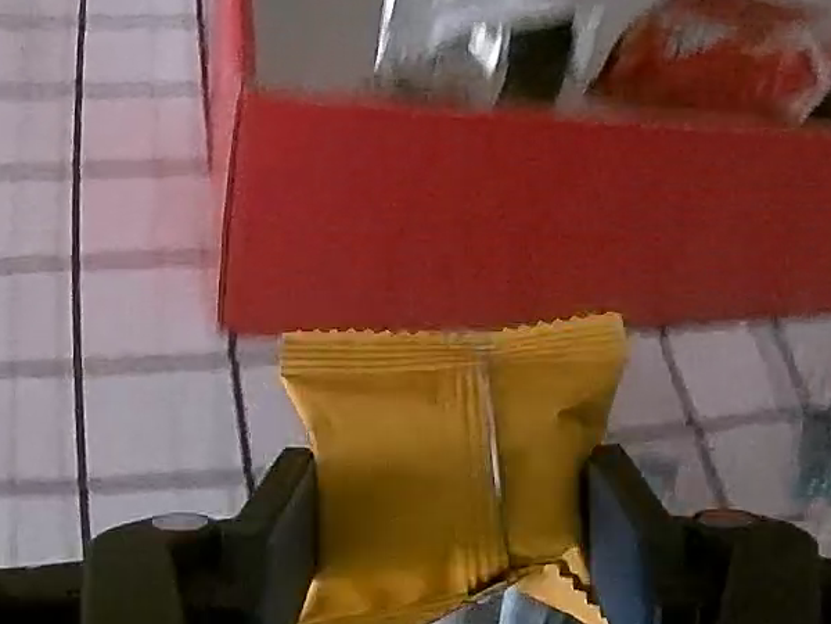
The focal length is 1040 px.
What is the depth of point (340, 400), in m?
0.138
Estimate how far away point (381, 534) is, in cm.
13.2
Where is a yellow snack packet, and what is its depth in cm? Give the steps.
Position in the image: (450, 449)
Endpoints: (452, 334), (466, 601)
Size in the image = √((466 − 452)² + (601 − 334)²) = 267 px
True size ≈ 3.7 cm
Depth = focal length × true size ÷ size in the image = 1040 × 3.7 ÷ 267 = 14.4 cm
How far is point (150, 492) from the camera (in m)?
0.272
